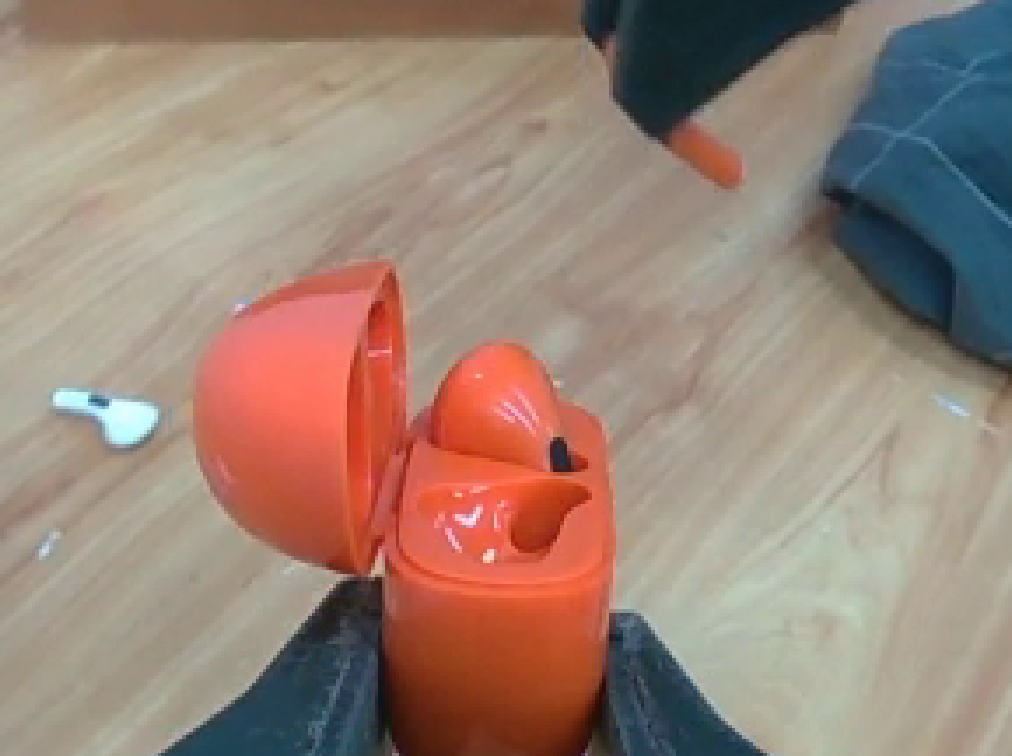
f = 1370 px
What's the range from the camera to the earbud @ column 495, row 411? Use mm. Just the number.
135

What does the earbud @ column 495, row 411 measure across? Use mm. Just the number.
12

